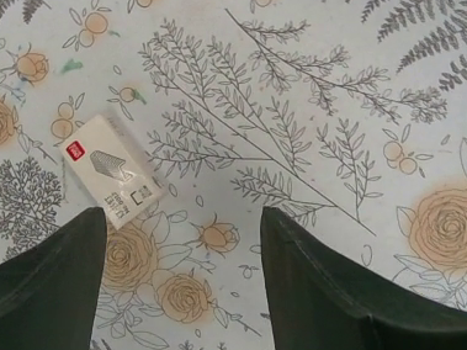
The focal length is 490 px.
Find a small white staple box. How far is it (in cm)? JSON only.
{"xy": [105, 158], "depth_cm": 24.9}
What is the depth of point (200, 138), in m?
0.258
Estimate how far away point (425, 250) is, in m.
0.241
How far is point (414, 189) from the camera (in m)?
0.241
